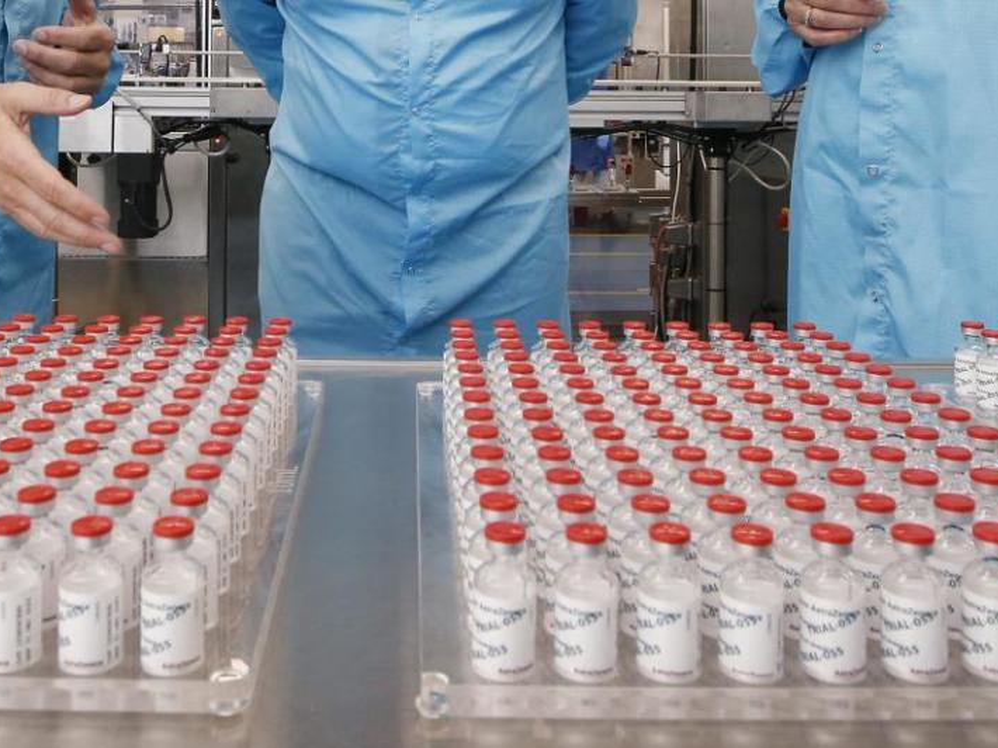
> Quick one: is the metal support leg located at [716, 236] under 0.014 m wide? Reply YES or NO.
NO
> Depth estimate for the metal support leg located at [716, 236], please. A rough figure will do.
2.9 m
